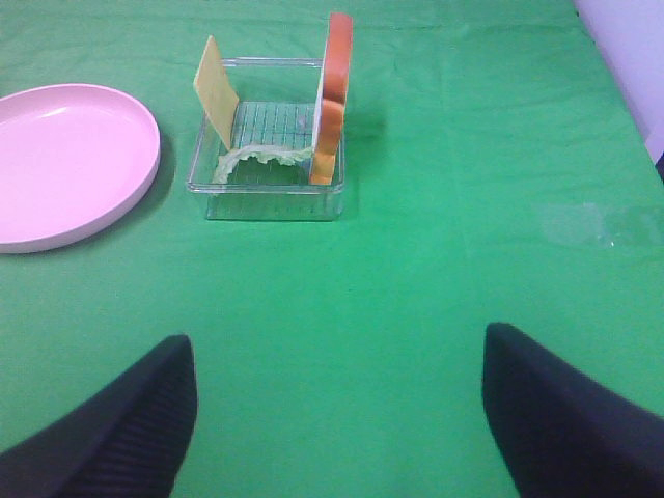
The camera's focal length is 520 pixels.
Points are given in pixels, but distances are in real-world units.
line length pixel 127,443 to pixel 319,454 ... 275 mm
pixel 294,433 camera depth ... 342 mm
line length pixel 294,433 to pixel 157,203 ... 243 mm
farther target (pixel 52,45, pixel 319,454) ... Pixel 52,45
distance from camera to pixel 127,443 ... 83 mm
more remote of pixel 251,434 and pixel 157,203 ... Pixel 157,203
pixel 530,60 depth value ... 632 mm
